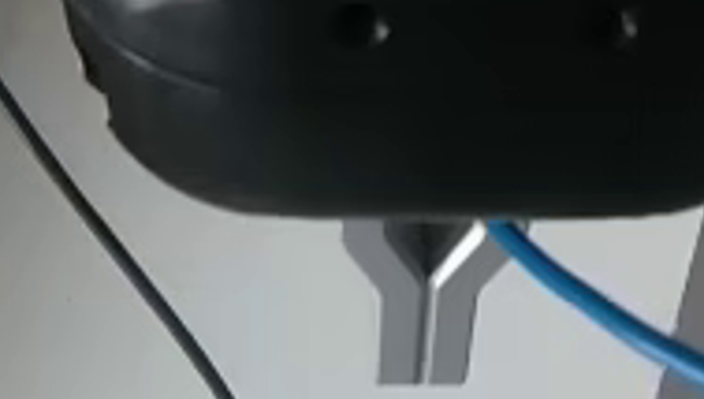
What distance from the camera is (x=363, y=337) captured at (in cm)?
40.2

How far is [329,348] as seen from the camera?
405 millimetres

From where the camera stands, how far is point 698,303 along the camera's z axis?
350 millimetres

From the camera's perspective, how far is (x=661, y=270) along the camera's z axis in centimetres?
36.5

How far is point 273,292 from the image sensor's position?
17.02 inches

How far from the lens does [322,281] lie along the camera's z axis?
1.394ft

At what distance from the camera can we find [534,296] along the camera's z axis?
381 mm

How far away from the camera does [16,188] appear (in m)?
0.561
